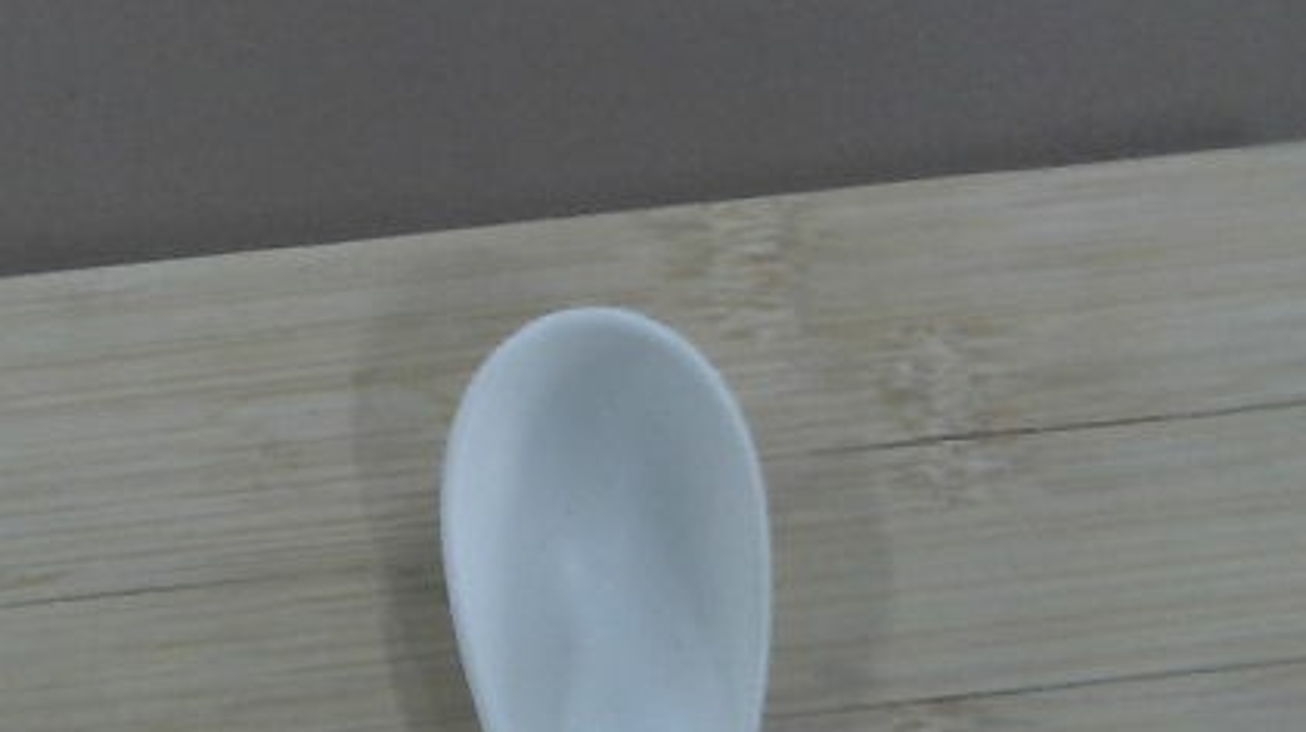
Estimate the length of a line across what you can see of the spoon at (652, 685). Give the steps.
Real span ≈ 3.3 cm
Edge pixels: (469, 685), (761, 685)
Span in pixels = 761 - 469 = 292 px
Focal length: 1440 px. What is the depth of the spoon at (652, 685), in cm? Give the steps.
Depth = focal length × real span / span in pixels = 1440 × 3.3 / 292 = 16.3 cm
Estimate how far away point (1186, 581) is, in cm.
17.5
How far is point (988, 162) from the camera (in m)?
0.201
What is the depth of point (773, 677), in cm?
17.3
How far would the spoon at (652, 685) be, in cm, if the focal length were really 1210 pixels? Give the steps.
Depth = focal length × real span / span in pixels = 1210 × 3.3 / 292 = 13.7 cm
